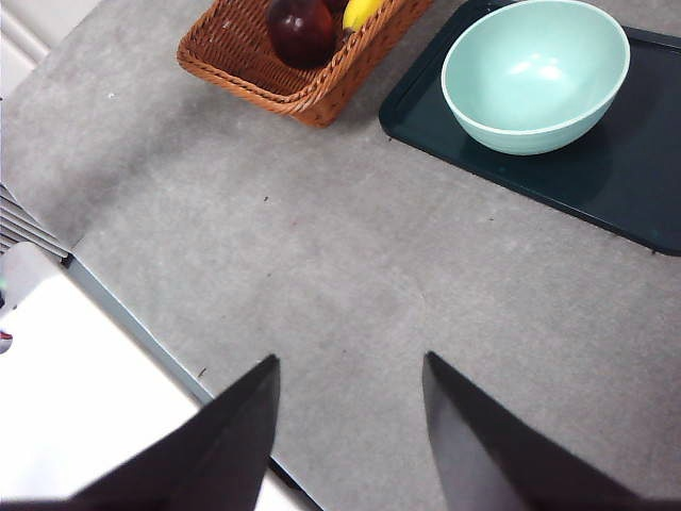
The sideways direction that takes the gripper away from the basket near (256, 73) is right.
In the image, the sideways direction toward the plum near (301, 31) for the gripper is left.
